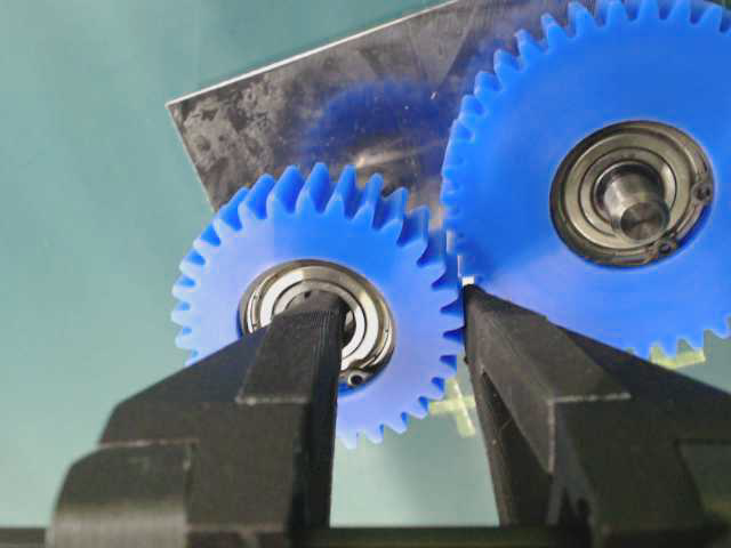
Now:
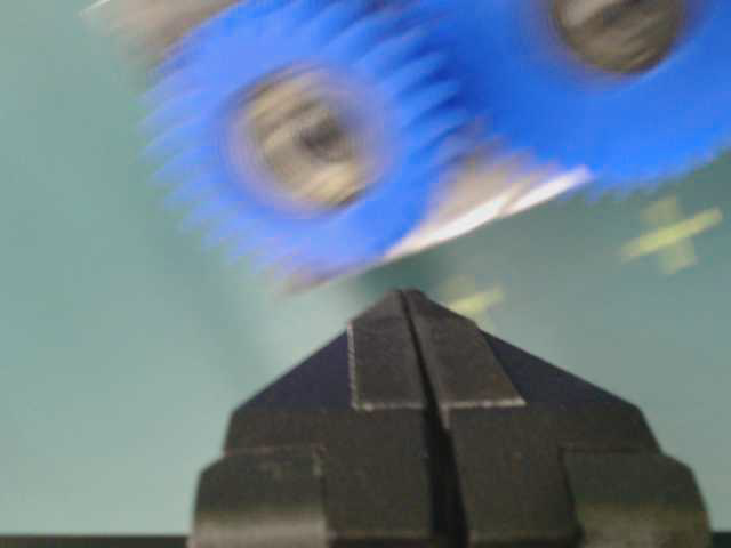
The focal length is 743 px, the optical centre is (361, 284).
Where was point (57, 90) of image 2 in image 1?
[74, 177]
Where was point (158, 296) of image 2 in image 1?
[155, 370]
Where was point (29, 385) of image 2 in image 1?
[25, 433]
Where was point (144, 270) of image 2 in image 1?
[144, 346]
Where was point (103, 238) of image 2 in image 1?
[107, 313]
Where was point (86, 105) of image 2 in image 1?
[100, 194]
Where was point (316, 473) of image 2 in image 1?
on the gripper
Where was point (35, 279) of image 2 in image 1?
[39, 341]
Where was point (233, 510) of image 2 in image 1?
on the gripper
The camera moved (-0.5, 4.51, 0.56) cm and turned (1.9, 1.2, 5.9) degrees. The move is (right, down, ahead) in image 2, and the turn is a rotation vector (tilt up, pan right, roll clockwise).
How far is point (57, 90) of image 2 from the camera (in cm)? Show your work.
Match in image 1: (74, 177)
Lens distortion: small
Without the rotation = (74, 177) rotated by (-1.9, -1.2, -5.9) degrees = (49, 232)
Shift in y = 232 − 90 = 142 px
Pixels from centre = 232 − 284 = -52 px
Depth = (focal length × move down − pixels from centre × move ahead) / shift = (743 × 4.51 − (-52) × 0.56) / 142 = (3350.93 − (-29.12)) / 142 = 3380.05 / 142 = 23.8 cm
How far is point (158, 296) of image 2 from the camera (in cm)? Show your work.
Match in image 1: (155, 370)
Lens distortion: small
Without the rotation = (155, 370) rotated by (-1.9, -1.2, -5.9) degrees = (148, 417)
Shift in y = 417 − 296 = 121 px
Pixels from centre = 417 − 284 = 133 px
Depth = (focal length × move down − pixels from centre × move ahead) / shift = (743 × 4.51 − 133 × 0.56) / 121 = (3350.93 − 74.48) / 121 = 3276.45 / 121 = 27.1 cm
